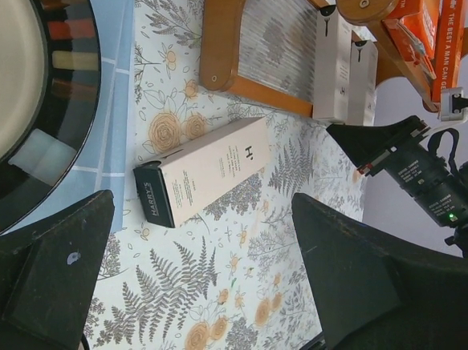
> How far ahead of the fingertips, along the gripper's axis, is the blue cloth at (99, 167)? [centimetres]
Approx. 6.3cm
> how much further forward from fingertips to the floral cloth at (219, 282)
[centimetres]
Approx. 4.7cm
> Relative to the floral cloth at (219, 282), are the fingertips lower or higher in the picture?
Higher
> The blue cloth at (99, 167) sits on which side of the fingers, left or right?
Left
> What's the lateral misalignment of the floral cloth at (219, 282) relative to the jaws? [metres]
Right: 0.019m
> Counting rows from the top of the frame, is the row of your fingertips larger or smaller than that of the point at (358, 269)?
Smaller
